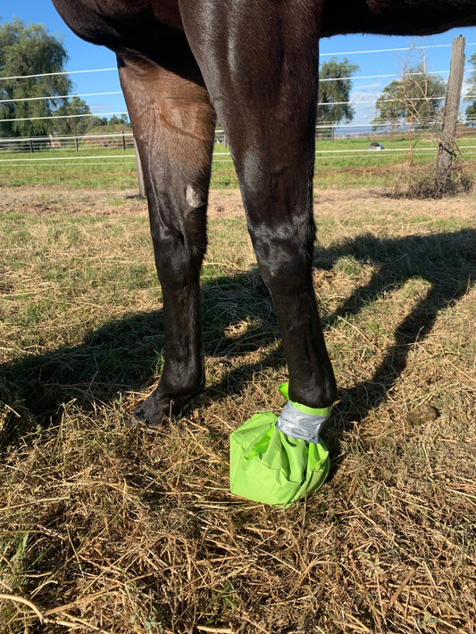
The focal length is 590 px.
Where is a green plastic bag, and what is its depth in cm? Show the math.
Position in the image: (275, 461)
Endpoints: (229, 452), (328, 472)
Size in pixels = sqrt((328 - 229)^2 + (472 - 452)^2) = 101 px
Actual size ≈ 21.1 cm
Distance = focal length * actual size / size in pixels = 590 * 21.1 / 101 = 123.3 cm
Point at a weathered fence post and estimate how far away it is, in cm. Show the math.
Position in the image: (450, 116)
Endpoints: (441, 193), (459, 37)
Size in pixels = sqrt((459 - 441)^2 + (193 - 37)^2) = 157 px
Actual size ≈ 129.5 cm
Distance = focal length * actual size / size in pixels = 590 * 129.5 / 157 = 486.7 cm
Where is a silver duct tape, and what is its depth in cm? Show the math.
Position in the image: (300, 424)
Endpoints: (279, 416), (320, 431)
Size in pixels = sqrt((320 - 279)^2 + (431 - 416)^2) = 44 px
Actual size ≈ 9.2 cm
Distance = focal length * actual size / size in pixels = 590 * 9.2 / 44 = 123.4 cm
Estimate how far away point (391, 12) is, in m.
1.237
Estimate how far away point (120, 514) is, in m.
1.202
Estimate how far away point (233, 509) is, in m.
1.224
